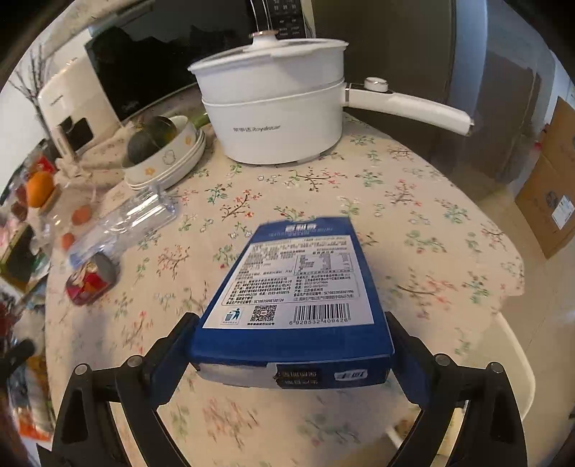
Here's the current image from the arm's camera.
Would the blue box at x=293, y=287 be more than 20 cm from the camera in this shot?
no

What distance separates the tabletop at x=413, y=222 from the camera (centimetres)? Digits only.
24

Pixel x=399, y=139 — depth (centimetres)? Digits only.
46

